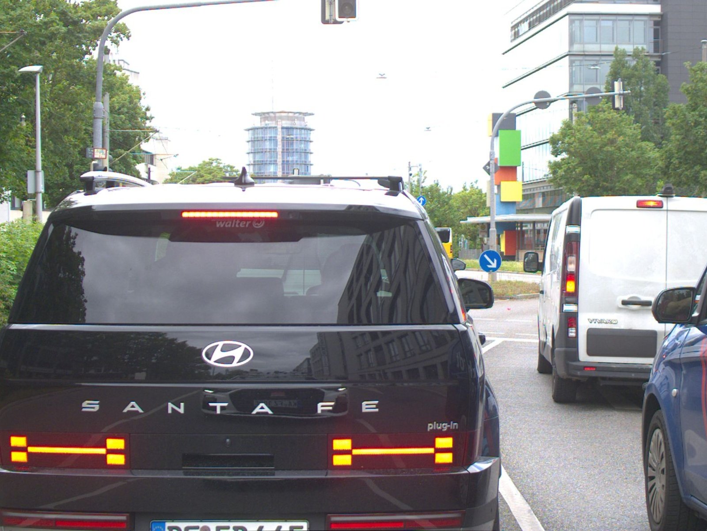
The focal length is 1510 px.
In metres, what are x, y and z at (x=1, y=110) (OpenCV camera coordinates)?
(-11.69, -5.11, 50.34)

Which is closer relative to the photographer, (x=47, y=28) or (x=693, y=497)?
(x=693, y=497)

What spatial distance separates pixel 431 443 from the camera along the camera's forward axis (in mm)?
4899

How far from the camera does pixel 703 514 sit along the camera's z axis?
705cm

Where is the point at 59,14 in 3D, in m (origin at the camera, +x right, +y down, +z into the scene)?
(-9.67, -8.19, 49.81)

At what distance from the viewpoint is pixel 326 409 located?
4818 mm

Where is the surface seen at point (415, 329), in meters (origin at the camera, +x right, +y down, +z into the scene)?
(0.20, 0.21, 4.91)

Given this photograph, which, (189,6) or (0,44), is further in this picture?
(0,44)

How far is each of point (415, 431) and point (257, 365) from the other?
59cm

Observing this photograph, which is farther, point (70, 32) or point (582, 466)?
point (70, 32)

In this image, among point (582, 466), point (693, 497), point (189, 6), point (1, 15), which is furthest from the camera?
point (1, 15)

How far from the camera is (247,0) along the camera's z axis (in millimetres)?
28460

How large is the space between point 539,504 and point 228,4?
2097 cm

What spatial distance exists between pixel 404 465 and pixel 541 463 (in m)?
5.65

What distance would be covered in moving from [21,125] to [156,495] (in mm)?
44545

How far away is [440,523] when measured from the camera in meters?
4.87

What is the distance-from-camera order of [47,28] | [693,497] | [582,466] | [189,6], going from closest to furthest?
1. [693,497]
2. [582,466]
3. [189,6]
4. [47,28]

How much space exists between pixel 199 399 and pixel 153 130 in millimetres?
74643

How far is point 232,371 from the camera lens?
5030 mm

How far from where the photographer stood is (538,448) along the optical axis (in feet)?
36.3

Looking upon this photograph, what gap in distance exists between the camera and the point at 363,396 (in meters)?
4.92

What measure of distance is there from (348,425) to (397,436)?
0.17m

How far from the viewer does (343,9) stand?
28.2 metres
